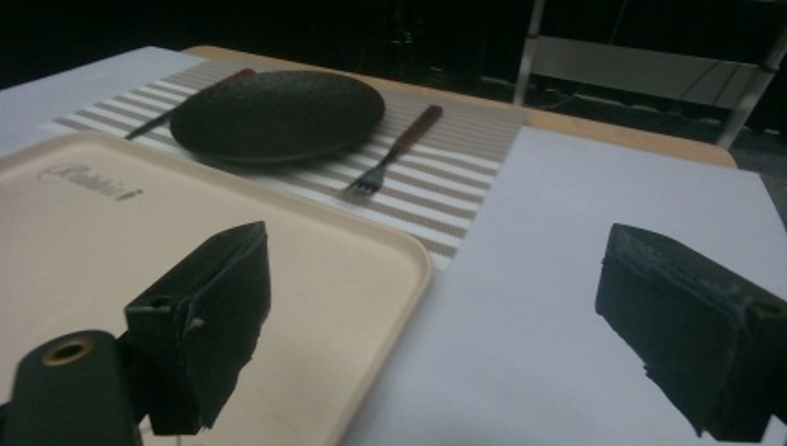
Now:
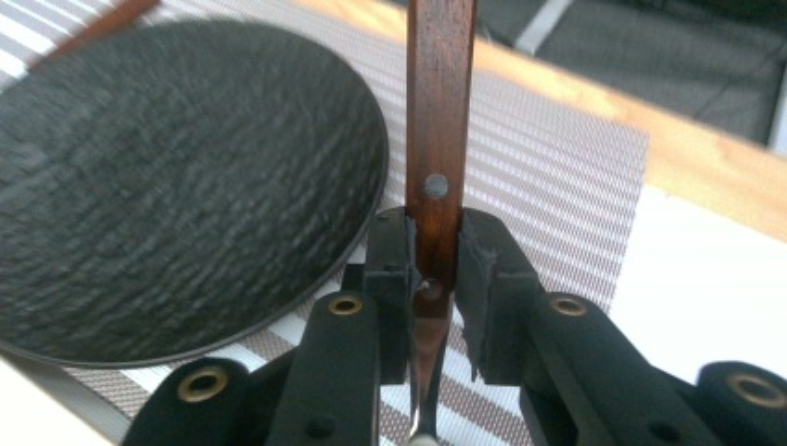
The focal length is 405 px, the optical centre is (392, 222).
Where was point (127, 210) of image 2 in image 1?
[254, 134]
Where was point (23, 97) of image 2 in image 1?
[200, 97]
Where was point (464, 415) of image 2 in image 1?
[430, 190]
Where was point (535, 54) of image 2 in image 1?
hidden
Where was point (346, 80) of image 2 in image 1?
[361, 87]
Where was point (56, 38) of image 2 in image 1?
[202, 89]
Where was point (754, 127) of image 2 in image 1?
hidden
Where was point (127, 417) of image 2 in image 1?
[264, 193]
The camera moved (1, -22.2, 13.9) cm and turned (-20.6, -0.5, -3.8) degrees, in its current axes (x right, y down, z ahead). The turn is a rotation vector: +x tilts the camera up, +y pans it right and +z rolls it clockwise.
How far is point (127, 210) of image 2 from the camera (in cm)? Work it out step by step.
Match in image 1: (254, 134)
Lens distortion: small
Without the rotation = (254, 134) rotated by (20.6, 0.5, 3.8) degrees = (248, -50)
Parallax in y = -50 - 210 = -260 px
Pixels from centre = -50 - 222 = -272 px
Depth = (focal length × move down - pixels from centre × move ahead) / parallax = (405 × (-22.2) - (-272) × 13.9) / (-260) = (-8991 - (-3780.8)) / (-260) = -5210.2 / (-260) = 20.0 cm
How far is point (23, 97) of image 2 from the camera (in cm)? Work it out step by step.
Match in image 1: (200, 97)
Lens distortion: small
Without the rotation = (200, 97) rotated by (20.6, 0.5, 3.8) degrees = (180, -107)
Parallax in y = -107 - 97 = -204 px
Pixels from centre = -107 - 222 = -329 px
Depth = (focal length × move down - pixels from centre × move ahead) / parallax = (405 × (-22.2) - (-329) × 13.9) / (-204) = (-8991 - (-4573.1)) / (-204) = -4417.9 / (-204) = 21.7 cm
